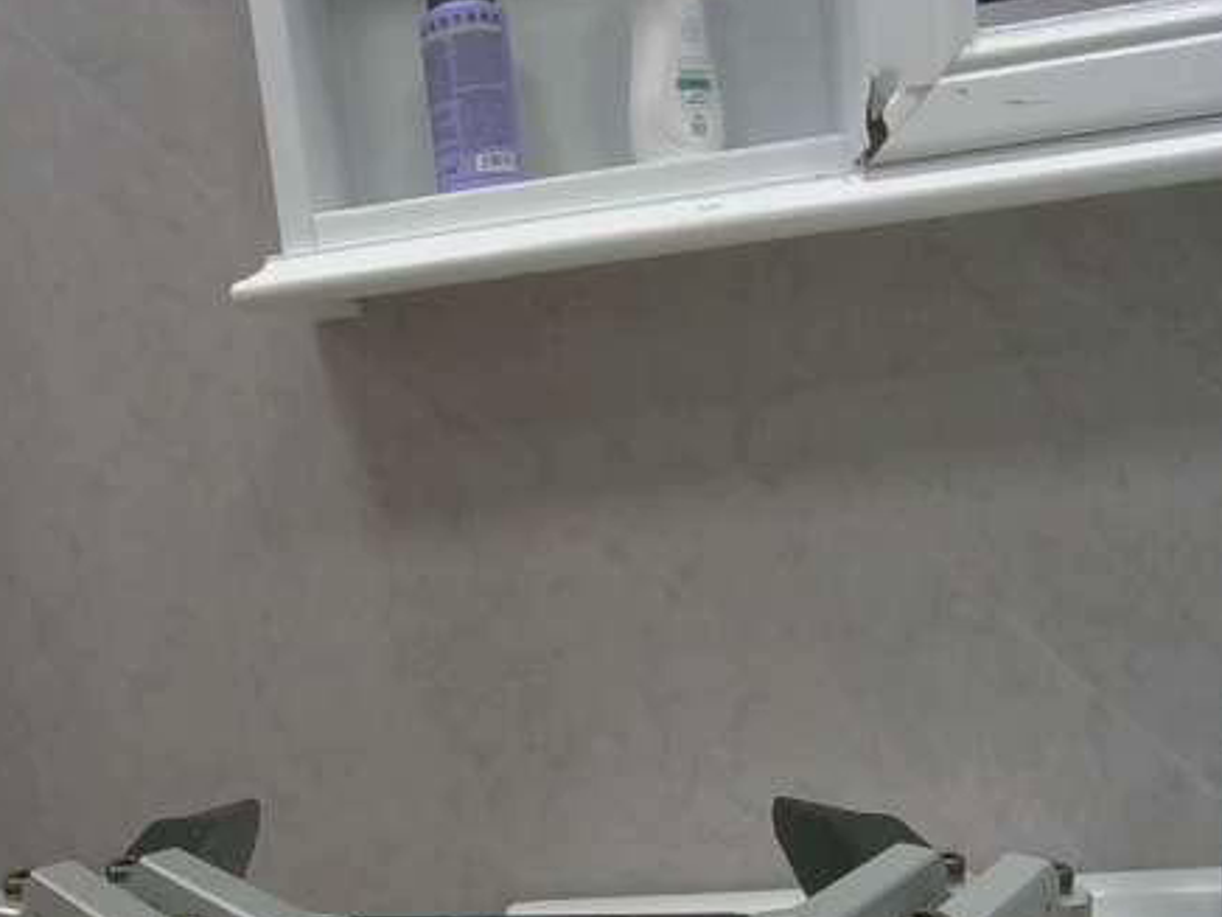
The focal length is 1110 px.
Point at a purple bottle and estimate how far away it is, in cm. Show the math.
Position in the image: (472, 71)
Opposite edges: (425, 71), (511, 61)
Apparent size = sqrt((511 - 425)**2 + (71 - 61)**2) = 87 px
Physical size ~ 4.5 cm
Depth = focal length * physical size / apparent size = 1110 * 4.5 / 87 = 57.4 cm
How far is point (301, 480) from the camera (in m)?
0.643
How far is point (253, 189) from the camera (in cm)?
61.5
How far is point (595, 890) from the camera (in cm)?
67.1
